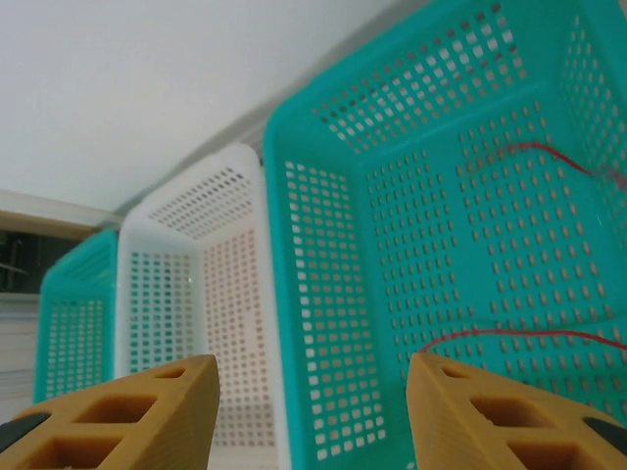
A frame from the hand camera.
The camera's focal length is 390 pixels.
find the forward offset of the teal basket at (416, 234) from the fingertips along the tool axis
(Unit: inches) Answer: 9.9 in
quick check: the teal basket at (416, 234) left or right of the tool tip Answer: right
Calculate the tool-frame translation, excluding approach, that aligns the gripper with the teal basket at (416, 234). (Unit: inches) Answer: 3.7 in right and 3.6 in down
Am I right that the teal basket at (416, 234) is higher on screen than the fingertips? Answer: yes
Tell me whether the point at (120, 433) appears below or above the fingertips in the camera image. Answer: below
